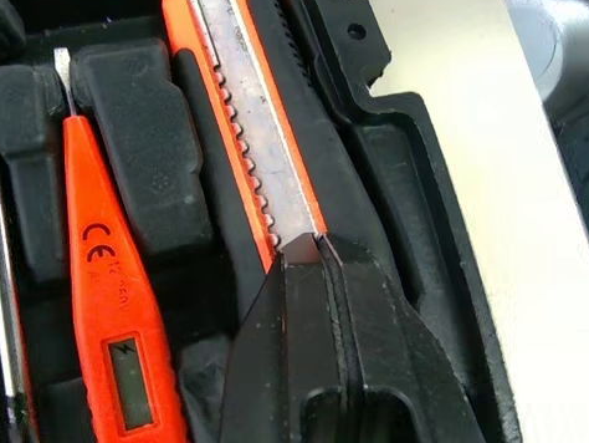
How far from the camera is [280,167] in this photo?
11.1 cm

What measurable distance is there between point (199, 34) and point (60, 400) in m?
0.088

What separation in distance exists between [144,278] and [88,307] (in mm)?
12

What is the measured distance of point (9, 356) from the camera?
3.64 inches

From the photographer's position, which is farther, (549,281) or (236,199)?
(549,281)

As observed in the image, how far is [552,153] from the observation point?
15.2 centimetres

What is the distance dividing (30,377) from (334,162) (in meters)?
0.077

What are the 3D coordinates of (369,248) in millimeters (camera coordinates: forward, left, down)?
(106, -16, 6)

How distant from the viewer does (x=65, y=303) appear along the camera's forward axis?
4.04 inches

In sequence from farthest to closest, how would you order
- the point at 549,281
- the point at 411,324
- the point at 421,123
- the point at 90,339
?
the point at 549,281
the point at 421,123
the point at 90,339
the point at 411,324

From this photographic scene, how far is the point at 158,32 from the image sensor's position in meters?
0.128

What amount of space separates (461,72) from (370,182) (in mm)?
62

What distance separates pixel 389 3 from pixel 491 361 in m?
0.111

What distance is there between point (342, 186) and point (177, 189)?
36mm

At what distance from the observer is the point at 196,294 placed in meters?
0.110

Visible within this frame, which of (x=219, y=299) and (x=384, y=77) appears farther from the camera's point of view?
(x=384, y=77)

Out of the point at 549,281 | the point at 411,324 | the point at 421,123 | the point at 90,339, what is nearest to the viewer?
the point at 411,324

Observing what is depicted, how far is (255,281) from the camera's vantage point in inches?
4.14

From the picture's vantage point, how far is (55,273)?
10.0 centimetres

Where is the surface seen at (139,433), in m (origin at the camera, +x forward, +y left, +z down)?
(0.092, 0.030, 0.041)

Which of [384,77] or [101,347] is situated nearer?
[101,347]

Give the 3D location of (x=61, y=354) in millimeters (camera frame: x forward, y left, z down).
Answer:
(100, 49, 28)

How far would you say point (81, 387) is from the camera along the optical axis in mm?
98
